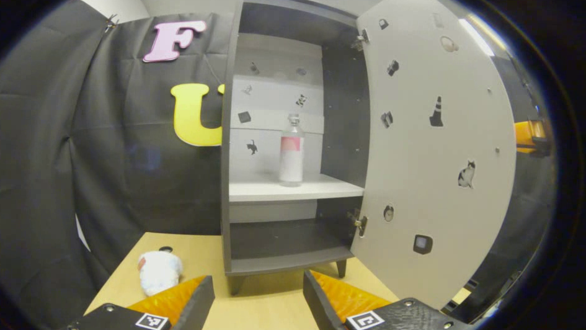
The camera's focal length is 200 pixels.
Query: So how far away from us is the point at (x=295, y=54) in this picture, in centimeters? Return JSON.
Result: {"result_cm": 70.2}
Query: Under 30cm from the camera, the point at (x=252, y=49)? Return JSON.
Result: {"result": false}
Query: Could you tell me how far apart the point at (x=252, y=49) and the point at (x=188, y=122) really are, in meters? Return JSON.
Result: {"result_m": 0.438}
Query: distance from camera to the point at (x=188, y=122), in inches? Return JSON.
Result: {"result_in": 29.3}
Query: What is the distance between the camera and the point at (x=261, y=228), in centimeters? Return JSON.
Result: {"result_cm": 65.3}
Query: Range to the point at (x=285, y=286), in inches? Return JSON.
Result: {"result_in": 20.3}
